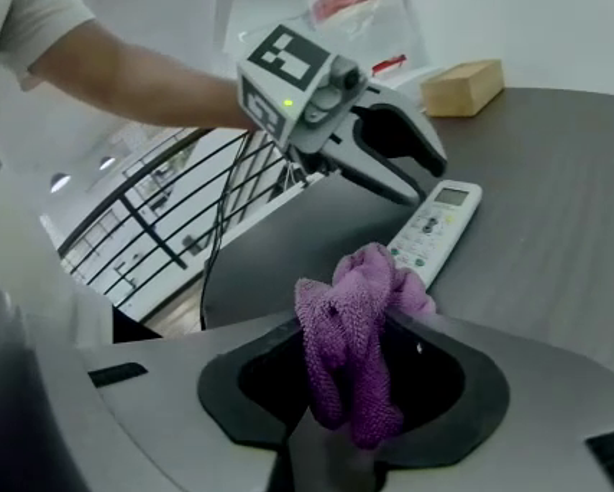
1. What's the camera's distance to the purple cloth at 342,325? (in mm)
91 mm
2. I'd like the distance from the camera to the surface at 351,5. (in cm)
31.3 cm
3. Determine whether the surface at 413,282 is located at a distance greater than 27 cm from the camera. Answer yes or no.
no
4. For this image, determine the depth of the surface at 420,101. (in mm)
430 mm
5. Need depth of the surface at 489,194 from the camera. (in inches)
7.0 in
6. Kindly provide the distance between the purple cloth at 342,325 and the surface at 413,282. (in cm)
5.5 cm
